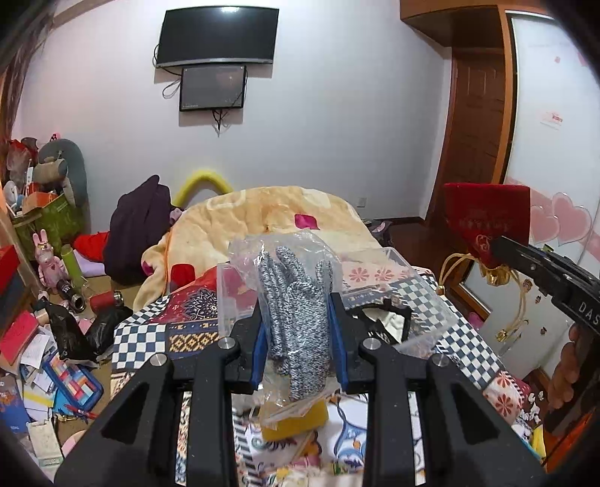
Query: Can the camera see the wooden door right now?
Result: Yes.
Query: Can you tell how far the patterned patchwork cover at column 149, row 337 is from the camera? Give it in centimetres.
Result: Around 24 cm.
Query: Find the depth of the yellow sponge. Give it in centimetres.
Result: Around 16 cm.
